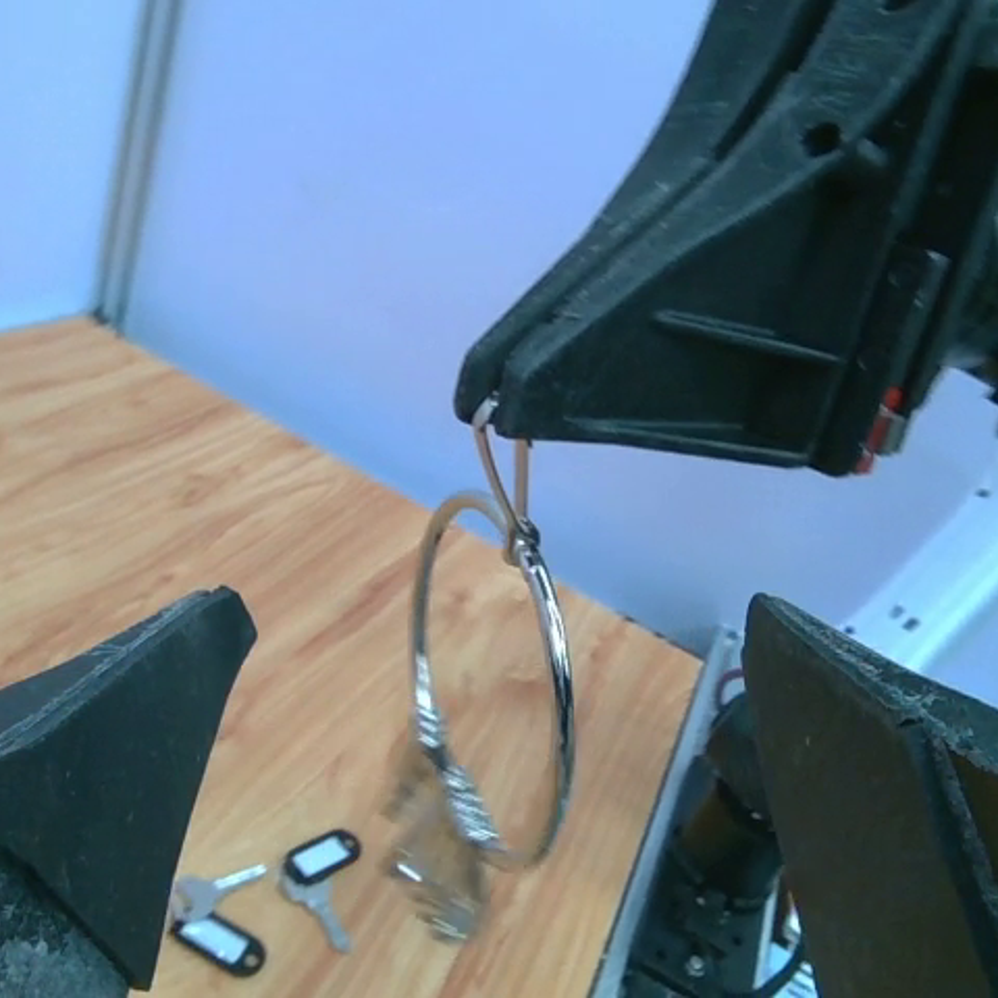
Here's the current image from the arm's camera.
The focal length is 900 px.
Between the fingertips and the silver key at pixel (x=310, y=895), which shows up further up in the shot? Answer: the fingertips
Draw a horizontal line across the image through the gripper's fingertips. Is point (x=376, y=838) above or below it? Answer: below
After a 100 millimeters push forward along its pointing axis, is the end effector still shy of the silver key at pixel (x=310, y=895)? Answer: no
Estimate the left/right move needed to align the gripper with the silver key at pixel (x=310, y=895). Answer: 3.6 inches left
